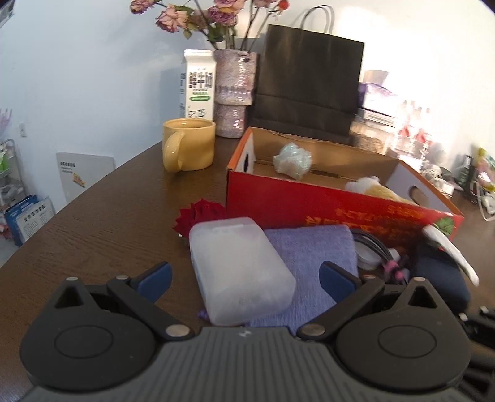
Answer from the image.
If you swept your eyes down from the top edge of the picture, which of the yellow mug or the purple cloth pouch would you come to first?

the yellow mug

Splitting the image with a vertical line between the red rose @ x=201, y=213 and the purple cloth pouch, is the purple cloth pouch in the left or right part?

right

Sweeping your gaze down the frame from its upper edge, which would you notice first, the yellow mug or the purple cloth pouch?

the yellow mug

